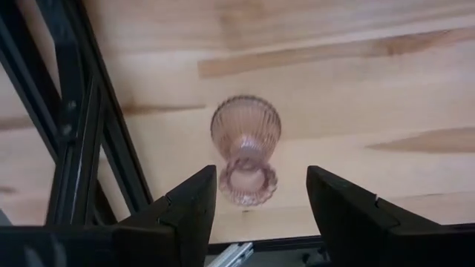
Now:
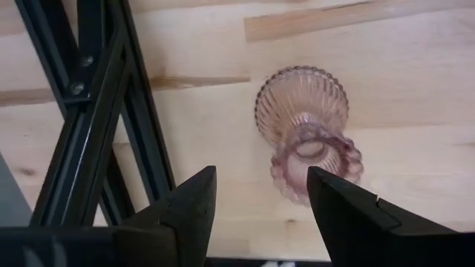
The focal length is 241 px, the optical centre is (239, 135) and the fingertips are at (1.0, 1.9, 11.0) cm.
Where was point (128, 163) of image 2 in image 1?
[105, 177]
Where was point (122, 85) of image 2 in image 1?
[100, 119]
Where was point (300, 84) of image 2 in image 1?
[243, 111]
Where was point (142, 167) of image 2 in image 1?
[120, 181]
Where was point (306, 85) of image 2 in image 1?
[248, 112]
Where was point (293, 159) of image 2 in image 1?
[236, 173]
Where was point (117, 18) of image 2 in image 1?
[92, 66]
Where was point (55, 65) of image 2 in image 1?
[37, 106]
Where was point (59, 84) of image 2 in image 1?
[43, 122]
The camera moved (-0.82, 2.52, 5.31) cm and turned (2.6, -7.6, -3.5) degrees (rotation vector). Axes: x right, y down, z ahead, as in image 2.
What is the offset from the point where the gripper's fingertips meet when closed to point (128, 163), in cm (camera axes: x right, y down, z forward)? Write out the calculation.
Match in image 1: (105, 177)
Lens distortion: small
Corrected for the turn = (105, 177) rotated by (-2.6, 7.6, 3.5) degrees = (141, 179)
Disparity in y = 179 - 163 = 16 px
Pixels from centre = 179 - 135 = 44 px
Depth = (focal length * move down - pixels from centre * move ahead) / disparity = (241 * 2.52 - 44 * 5.31) / 16 = (607.32 - 233.64) / 16 = 373.68 / 16 = 23.4 cm
Right of the camera = (x - centre x) * depth / focal length = (128 - 239) * 23.4 / 241 = -10.8 cm
Down from the camera = (y - centre y) * depth / focal length = (163 - 135) * 23.4 / 241 = 2.7 cm
Offset = (right, down, depth) - fingertips = (-10.8, 2.7, 23.4) - (1.0, 1.9, 11.0) = (-11.8, 0.8, 12.4) cm
Between the fingers? no
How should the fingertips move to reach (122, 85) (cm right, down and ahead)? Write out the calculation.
Match in image 1: (100, 119)
Lens distortion: small
Corrected for the turn = (100, 119) rotated by (-2.6, 7.6, 3.5) degrees = (141, 124)
Disparity in y = 124 - 85 = 39 px
Pixels from centre = 124 - 135 = -11 px
Depth = (focal length * move down - pixels from centre * move ahead) / disparity = (241 * 2.52 - (-11) * 5.31) / 39 = (607.32 - (-58.41)) / 39 = 665.73 / 39 = 17.1 cm
Right of the camera = (x - centre x) * depth / focal length = (122 - 239) * 17.1 / 241 = -8.3 cm
Down from the camera = (y - centre y) * depth / focal length = (85 - 135) * 17.1 / 241 = -3.5 cm
Offset = (right, down, depth) - fingertips = (-8.3, -3.5, 17.1) - (1.0, 1.9, 11.0) = (-9.3, -5.4, 6.1) cm
Between the fingers? no
